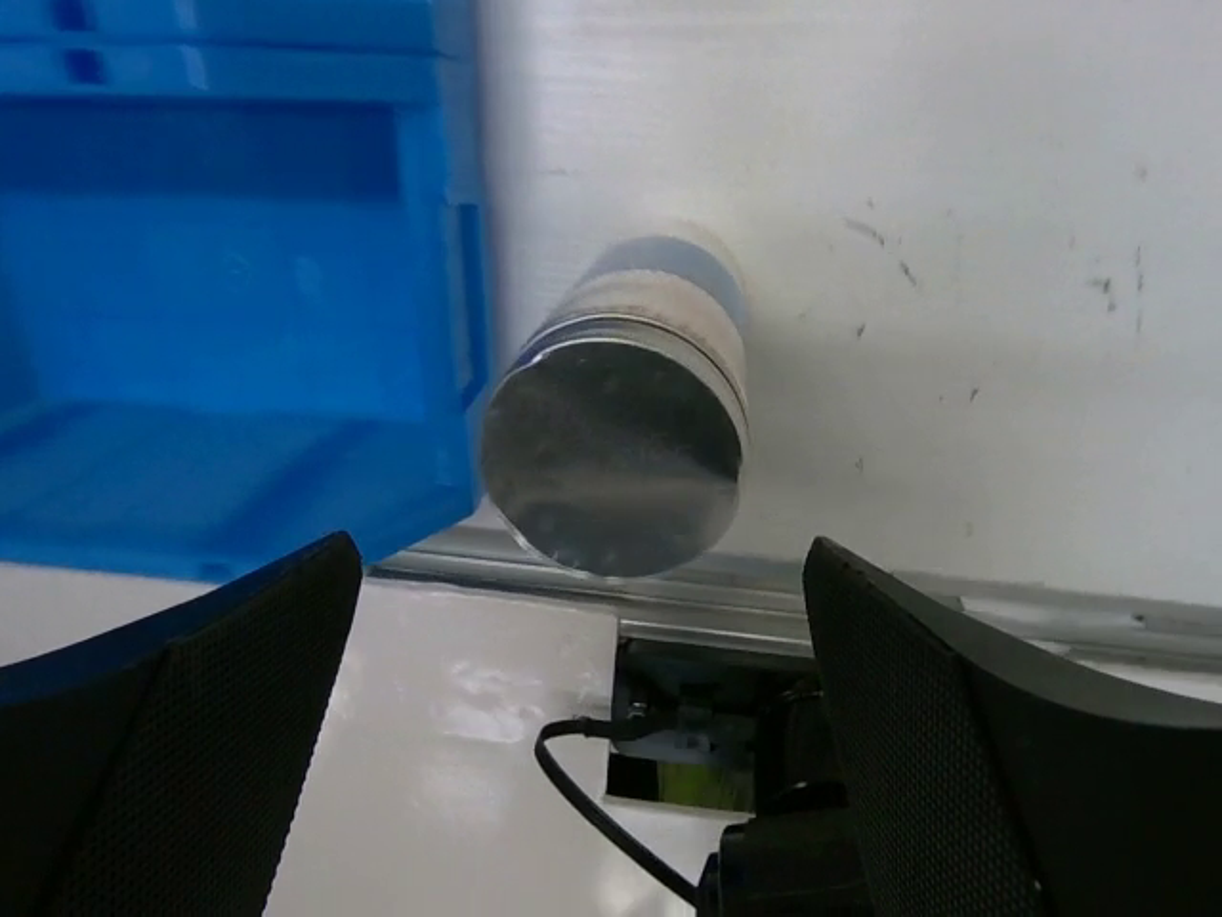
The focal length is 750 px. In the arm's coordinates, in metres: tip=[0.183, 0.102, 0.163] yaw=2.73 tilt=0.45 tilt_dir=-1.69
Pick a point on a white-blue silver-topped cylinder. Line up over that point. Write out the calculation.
White-blue silver-topped cylinder: at (613, 453)
Spot straight below the gripper: (590, 521)
Error right in the picture ≈ 0.005 m
Error up in the picture ≈ 0.016 m
Picture right, in the arm's axes = (cos(yaw), sin(yaw)) = (cos(2.73), sin(2.73)) = (-0.916, 0.400)
Picture up, in the arm's axes = (-sin(yaw), cos(yaw)) = (-0.400, -0.916)
Move = error right × picture right + error up × picture up = 0.005 × (-0.916, 0.400) + 0.016 × (-0.400, -0.916) = (-0.011, -0.013) m
Goal = tip + move = (0.183, 0.102) + (-0.011, -0.013) = (0.172, 0.089) m
Distance to move = √((-0.011)² + (-0.013)²) = 0.017 m
Lined up to begin with (within 0.02 m)? 0.017 < 0.02, so yes
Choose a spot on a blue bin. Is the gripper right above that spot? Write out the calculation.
Blue bin: at (243, 304)
Spot straight below the gripper: (590, 521)
Error right in the picture ≈ -0.172 m
Error up in the picture ≈ 0.004 m
Picture right, in the arm's axes = (cos(yaw), sin(yaw)) = (cos(2.73), sin(2.73)) = (-0.916, 0.400)
Picture up, in the arm's axes = (-sin(yaw), cos(yaw)) = (-0.400, -0.916)
Move = error right × picture right + error up × picture up = -0.172 × (-0.916, 0.400) + 0.004 × (-0.400, -0.916) = (0.156, -0.072) m
Goal = tip + move = (0.183, 0.102) + (0.156, -0.072) = (0.339, 0.030) m
Distance to move = √(0.156² + (-0.072)²) = 0.172 m
Lined up (within 0.02 m)? 0.172 ≥ 0.02, so no
